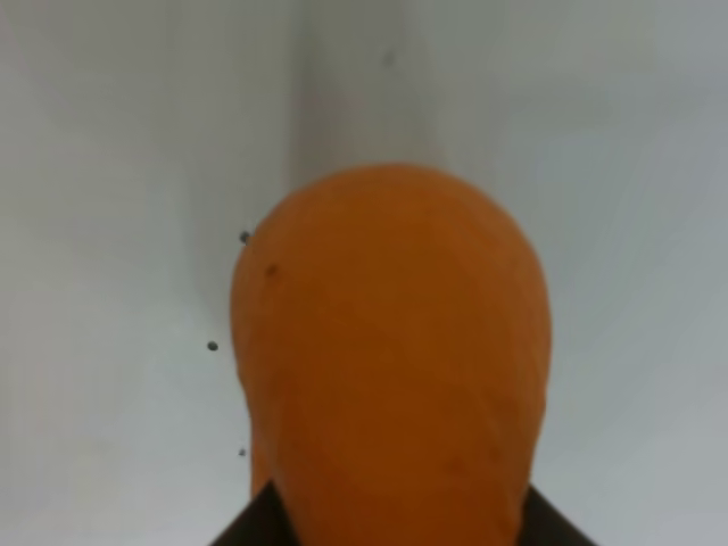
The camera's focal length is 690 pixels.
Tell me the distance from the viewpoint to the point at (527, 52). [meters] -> 0.157 metres
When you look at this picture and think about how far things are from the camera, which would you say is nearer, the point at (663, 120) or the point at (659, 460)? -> the point at (663, 120)
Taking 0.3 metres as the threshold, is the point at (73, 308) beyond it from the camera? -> no
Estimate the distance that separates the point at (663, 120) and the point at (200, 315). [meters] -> 0.123 metres
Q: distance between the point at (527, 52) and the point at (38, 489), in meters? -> 0.169 metres
